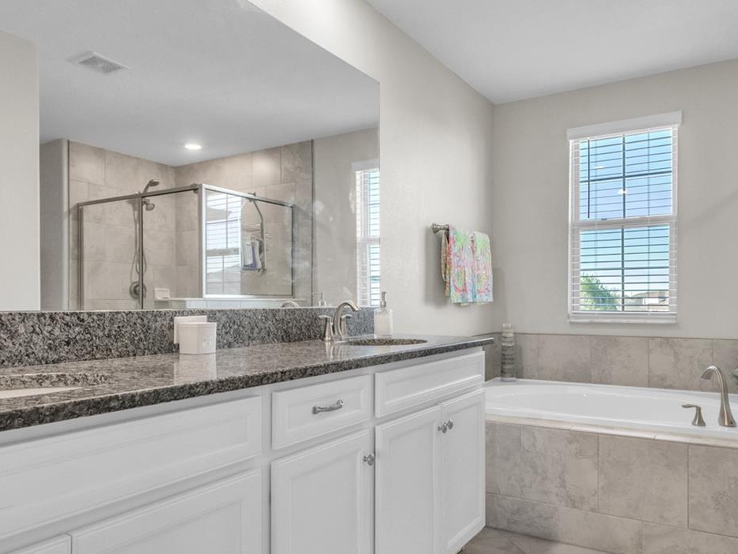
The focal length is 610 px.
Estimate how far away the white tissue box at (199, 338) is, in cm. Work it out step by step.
Opposite edges: (178, 337), (217, 337)
True size ≈ 11.6 cm
Apparent size = 217 − 178 = 39 px
Distance from the camera = focal length × true size ÷ apparent size = 610 × 11.6 ÷ 39 = 181.4 cm
